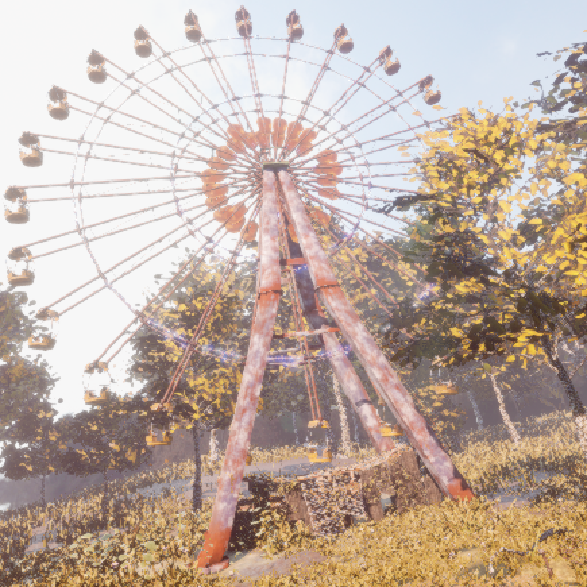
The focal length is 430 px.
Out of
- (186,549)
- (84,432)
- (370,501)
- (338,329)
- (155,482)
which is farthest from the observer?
(155,482)

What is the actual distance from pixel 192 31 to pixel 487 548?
1886 inches

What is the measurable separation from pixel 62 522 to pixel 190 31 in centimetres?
5087

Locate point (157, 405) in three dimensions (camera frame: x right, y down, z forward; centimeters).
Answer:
(-934, 748, 2979)

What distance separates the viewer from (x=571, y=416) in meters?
80.0

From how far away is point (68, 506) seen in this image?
49.4 m

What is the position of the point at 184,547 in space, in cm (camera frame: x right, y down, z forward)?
(-641, 1459, 2603)

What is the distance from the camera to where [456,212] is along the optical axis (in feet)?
73.0

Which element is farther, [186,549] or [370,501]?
[370,501]

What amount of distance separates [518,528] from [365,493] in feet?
35.1

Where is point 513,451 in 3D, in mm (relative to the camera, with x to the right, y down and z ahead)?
(23775, 16875, 48856)

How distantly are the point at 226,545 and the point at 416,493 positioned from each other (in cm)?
1252

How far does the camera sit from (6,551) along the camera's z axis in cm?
3660

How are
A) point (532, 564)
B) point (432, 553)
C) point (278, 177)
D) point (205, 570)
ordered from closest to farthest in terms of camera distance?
point (532, 564), point (432, 553), point (205, 570), point (278, 177)

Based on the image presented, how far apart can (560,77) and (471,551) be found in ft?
102

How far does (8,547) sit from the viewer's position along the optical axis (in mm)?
36132

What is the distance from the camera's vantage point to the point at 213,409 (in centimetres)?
3951

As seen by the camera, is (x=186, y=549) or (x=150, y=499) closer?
(x=186, y=549)

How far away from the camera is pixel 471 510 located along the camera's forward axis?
24.4 meters

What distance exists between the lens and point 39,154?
35.2m

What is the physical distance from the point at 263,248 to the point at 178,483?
3913 centimetres

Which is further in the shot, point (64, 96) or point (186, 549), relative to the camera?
point (64, 96)

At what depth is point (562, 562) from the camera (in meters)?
16.1
